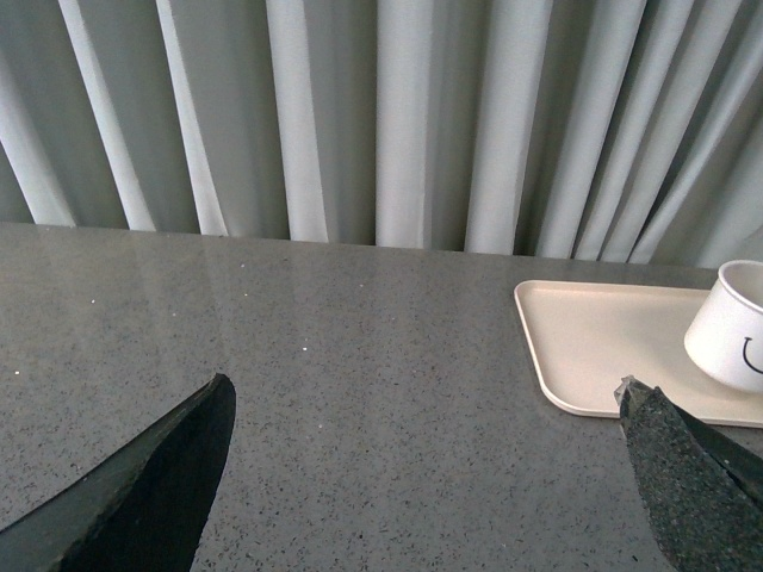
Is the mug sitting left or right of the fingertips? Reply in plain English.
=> Right.
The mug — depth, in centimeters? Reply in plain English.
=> Looks like 39.5 cm.
